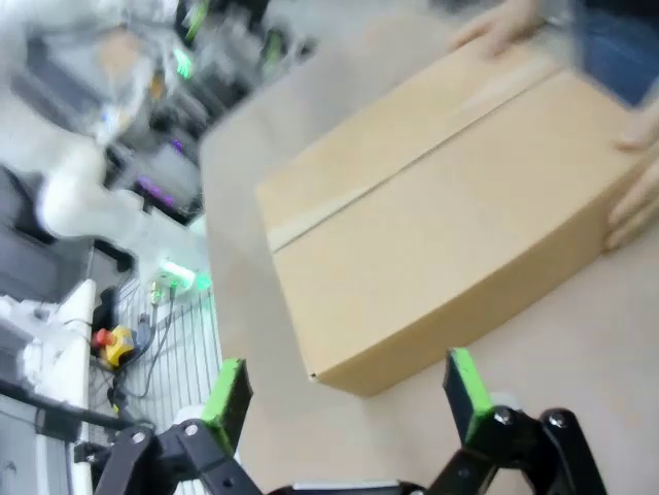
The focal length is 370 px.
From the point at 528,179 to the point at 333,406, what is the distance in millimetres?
280

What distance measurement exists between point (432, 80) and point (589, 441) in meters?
0.379

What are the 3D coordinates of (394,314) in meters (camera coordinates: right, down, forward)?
(0.046, 0.042, 0.260)

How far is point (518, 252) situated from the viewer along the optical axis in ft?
0.770

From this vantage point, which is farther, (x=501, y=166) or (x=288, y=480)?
(x=288, y=480)

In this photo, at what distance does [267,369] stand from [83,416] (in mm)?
360

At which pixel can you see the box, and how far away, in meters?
(444, 206), 0.284 meters

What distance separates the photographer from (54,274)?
8.195 ft

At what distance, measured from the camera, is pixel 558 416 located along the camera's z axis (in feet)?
0.288

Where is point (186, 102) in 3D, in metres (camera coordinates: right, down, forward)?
(-0.822, -0.874, 1.917)

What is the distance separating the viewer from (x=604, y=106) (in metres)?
0.240

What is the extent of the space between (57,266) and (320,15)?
3127 millimetres

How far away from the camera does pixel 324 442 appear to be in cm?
34.5

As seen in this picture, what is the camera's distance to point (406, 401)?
0.326m

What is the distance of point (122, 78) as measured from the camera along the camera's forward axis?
1.869m

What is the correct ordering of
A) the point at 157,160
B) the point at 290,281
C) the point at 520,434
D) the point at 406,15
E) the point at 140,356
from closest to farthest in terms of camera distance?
1. the point at 520,434
2. the point at 290,281
3. the point at 406,15
4. the point at 140,356
5. the point at 157,160

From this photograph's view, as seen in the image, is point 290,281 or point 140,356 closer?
point 290,281

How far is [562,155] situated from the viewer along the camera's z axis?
24.5 centimetres
